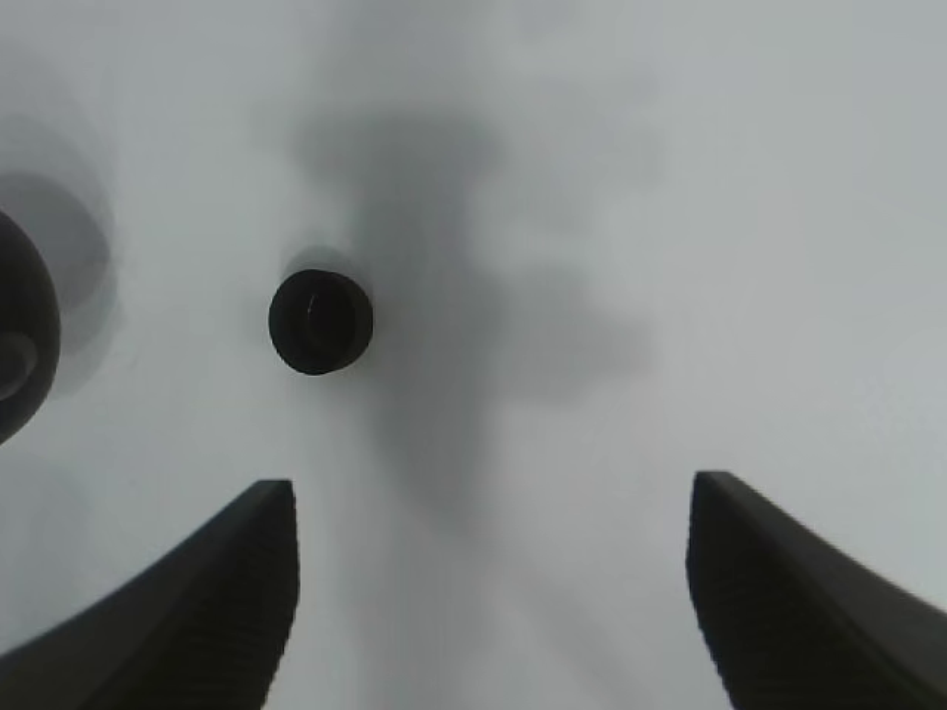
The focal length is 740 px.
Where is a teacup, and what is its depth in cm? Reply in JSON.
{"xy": [321, 320], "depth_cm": 31.7}
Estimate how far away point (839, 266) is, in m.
0.283
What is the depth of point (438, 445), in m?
0.342
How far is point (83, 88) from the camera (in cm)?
39.1
